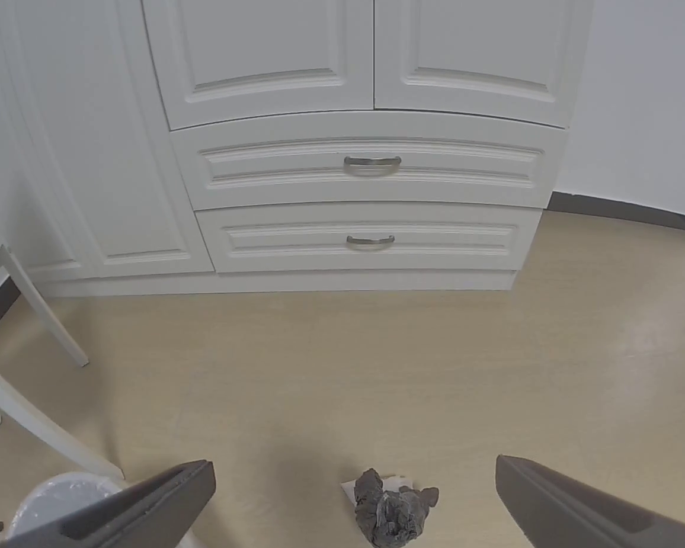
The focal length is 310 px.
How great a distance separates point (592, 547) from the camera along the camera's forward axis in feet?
0.121

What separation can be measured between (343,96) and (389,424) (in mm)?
601

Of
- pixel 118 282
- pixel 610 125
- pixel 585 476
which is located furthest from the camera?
pixel 610 125

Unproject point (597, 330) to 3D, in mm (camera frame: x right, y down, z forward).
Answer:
(687, 135, 666)

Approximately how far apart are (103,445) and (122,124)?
664 mm

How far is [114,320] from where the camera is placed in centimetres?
77.3

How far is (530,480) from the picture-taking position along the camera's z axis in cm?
6.5

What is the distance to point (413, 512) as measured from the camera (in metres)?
0.294

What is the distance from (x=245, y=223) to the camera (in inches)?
27.08

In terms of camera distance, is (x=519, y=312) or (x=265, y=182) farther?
(x=519, y=312)

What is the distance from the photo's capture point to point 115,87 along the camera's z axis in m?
0.485

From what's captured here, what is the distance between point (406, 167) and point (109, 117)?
2.059 ft

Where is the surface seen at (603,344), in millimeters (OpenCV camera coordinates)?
(677, 164, 629)

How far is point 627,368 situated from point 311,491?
790 millimetres

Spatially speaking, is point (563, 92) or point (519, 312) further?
point (519, 312)

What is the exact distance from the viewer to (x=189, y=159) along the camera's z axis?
587 millimetres

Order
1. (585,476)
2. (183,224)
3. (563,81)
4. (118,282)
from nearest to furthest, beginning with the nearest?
(585,476) → (563,81) → (183,224) → (118,282)

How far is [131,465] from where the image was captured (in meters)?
0.452

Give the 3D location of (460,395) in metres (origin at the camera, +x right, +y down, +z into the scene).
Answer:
(0.238, 0.239, 0.559)

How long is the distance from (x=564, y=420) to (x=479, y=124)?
605 millimetres

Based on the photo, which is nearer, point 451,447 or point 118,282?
point 451,447

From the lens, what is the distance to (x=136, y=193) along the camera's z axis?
63.6 centimetres

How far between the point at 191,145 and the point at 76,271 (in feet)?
2.019
